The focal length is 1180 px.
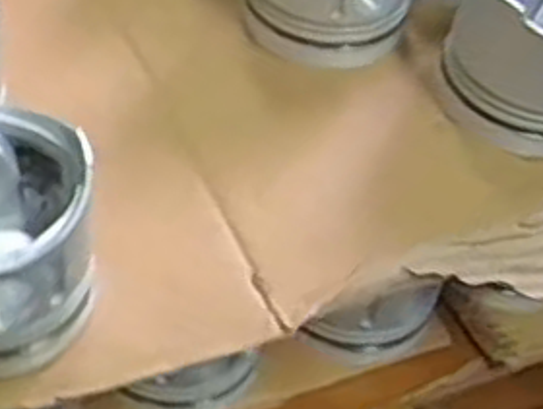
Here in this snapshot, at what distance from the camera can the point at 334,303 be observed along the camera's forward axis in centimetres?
60.8

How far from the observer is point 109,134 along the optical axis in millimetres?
653

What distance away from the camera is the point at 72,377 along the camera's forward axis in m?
0.56

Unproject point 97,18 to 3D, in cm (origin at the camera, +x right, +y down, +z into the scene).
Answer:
(-10.7, -11.5, 72.0)

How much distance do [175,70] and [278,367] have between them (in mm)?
187

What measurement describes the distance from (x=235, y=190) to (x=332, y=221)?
57 mm

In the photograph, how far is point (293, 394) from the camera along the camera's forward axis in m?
0.69

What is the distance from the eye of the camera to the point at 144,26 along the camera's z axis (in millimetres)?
730

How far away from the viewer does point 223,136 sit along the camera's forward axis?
0.68m

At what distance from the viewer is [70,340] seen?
22.43 inches

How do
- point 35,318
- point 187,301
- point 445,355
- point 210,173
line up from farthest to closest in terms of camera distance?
point 445,355 → point 210,173 → point 187,301 → point 35,318

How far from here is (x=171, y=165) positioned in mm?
656

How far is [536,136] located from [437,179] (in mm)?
65

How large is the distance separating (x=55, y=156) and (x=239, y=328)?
0.13m

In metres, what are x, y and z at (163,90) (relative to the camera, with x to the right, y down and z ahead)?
(-0.064, -0.068, 0.693)

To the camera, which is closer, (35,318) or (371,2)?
(35,318)

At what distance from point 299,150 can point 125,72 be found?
0.373 feet

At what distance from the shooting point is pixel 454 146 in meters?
0.70

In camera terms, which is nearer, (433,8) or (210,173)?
(210,173)

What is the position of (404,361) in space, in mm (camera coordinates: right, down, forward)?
(79, 94, 718)

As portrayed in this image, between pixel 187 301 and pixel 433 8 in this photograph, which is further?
pixel 433 8

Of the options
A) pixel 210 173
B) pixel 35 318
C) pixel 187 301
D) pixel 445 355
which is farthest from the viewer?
pixel 445 355

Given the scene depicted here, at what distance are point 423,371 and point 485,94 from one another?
17.1cm
